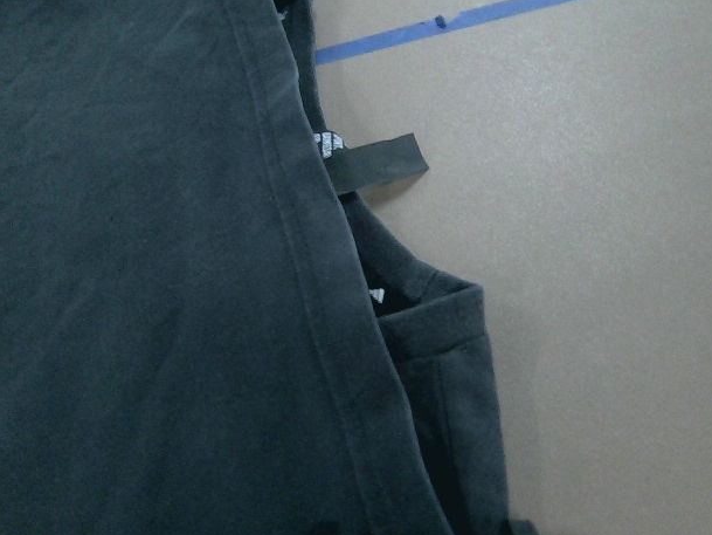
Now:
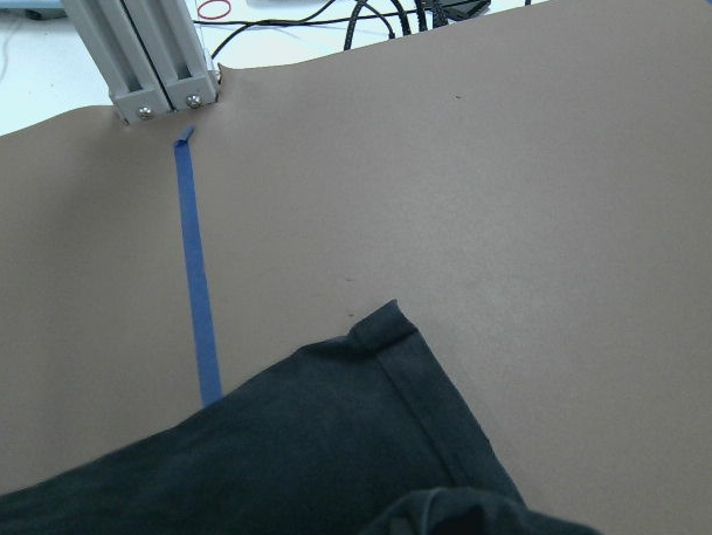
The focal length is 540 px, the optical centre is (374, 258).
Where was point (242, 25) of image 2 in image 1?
out of view
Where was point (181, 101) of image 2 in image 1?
out of view
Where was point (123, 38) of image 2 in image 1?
out of view
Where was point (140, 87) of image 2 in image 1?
out of view
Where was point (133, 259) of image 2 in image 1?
out of view
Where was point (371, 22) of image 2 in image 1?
out of view
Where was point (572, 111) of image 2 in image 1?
out of view
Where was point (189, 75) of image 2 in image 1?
out of view
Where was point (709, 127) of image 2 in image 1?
out of view
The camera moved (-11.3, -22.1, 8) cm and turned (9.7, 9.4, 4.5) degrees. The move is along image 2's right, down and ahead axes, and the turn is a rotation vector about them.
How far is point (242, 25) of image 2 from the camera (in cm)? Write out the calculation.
In image 1: out of view, so can't triangulate
Estimated depth ≈ 62.4 cm
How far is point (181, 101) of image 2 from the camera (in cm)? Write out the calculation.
In image 1: out of view, so can't triangulate
Estimated depth ≈ 36.1 cm
